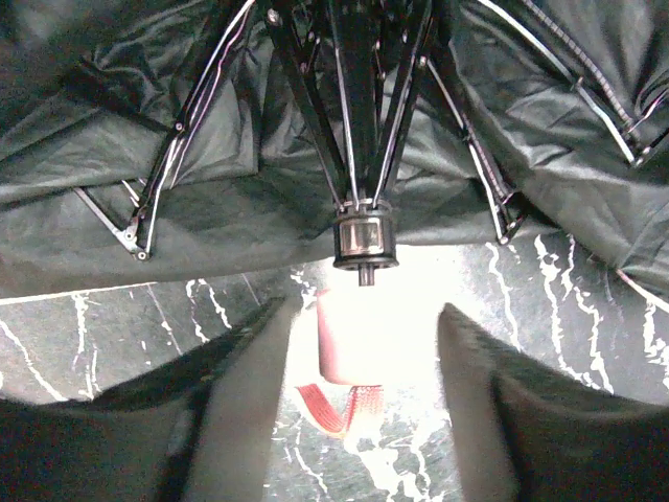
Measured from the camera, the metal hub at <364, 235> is 0.125 meters away.
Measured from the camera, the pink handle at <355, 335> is 0.125 meters away.
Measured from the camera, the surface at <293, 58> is 0.133 meters away.
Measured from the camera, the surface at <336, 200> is 0.130 meters away.
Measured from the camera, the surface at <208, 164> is 0.199 meters away.
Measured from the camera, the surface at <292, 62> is 0.134 meters away.
